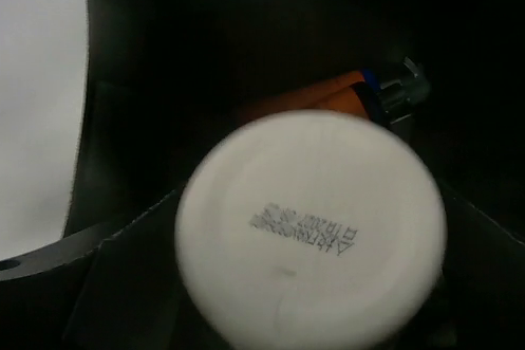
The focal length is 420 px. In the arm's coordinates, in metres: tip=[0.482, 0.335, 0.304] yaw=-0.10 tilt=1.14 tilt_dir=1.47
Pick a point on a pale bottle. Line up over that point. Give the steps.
Pale bottle: pixel (324, 290)
Where the gripper would land: (317, 229)
Gap right in the picture ≈ 0.003 m
Gap up in the picture ≈ -0.031 m
Picture right, in the arm's axes = (cos(yaw), sin(yaw)) = (cos(-0.10), sin(-0.10)) = (0.995, -0.100)
Picture up, in the arm's axes = (-sin(yaw), cos(yaw)) = (0.100, 0.995)
Move = gap right · picture right + gap up · picture up = 0.003 · (0.995, -0.100) + (-0.031) · (0.100, 0.995) = (0.000, -0.031) m
Target = tip + move = (0.482, 0.335) + (0.000, -0.031) = (0.482, 0.304) m
Length of the move = √(0.000² + (-0.031)²) = 0.031 m
Already lined up (within 0.02 m)? 0.031 ≥ 0.02, so no
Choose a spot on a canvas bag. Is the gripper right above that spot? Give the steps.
Canvas bag: pixel (504, 35)
Where the gripper would land: (317, 229)
Gap right in the picture ≈ 0.093 m
Gap up in the picture ≈ 0.079 m
Picture right, in the arm's axes = (cos(yaw), sin(yaw)) = (cos(-0.10), sin(-0.10)) = (0.995, -0.100)
Picture up, in the arm's axes = (-sin(yaw), cos(yaw)) = (0.100, 0.995)
Move = gap right · picture right + gap up · picture up = 0.093 · (0.995, -0.100) + 0.079 · (0.100, 0.995) = (0.100, 0.069) m
Target = tip + move = (0.482, 0.335) + (0.100, 0.069) = (0.582, 0.404) m
Length of the move = √(0.100² + 0.069²) = 0.121 m
Lined up (within 0.02 m)? 0.121 ≥ 0.02, so no
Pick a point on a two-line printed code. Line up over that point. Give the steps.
Two-line printed code: pixel (308, 233)
Where the gripper would land: (317, 229)
Gap right in the picture ≈ 0.000 m
Gap up in the picture ≈ -0.017 m
Picture right, in the arm's axes = (cos(yaw), sin(yaw)) = (cos(-0.10), sin(-0.10)) = (0.995, -0.100)
Picture up, in the arm's axes = (-sin(yaw), cos(yaw)) = (0.100, 0.995)
Move = gap right · picture right + gap up · picture up = 0.000 · (0.995, -0.100) + (-0.017) · (0.100, 0.995) = (-0.002, -0.017) m
Target = tip + move = (0.482, 0.335) + (-0.002, -0.017) = (0.480, 0.318) m
Length of the move = √((-0.002)² + (-0.017)²) = 0.017 m
Already lined up (within 0.02 m)? 0.017 < 0.02, so yes
